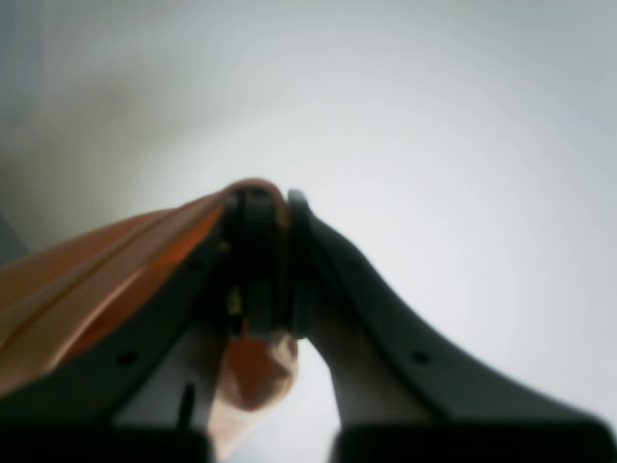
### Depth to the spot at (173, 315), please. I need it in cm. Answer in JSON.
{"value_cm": 6.7}

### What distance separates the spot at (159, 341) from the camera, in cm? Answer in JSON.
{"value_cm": 6.1}

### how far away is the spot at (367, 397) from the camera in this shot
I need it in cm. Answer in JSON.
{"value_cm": 7.0}

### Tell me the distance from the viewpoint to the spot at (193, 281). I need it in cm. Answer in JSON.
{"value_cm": 7.8}

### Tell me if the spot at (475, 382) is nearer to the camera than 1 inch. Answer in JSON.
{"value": false}

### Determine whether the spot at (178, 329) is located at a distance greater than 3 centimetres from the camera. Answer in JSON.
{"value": true}

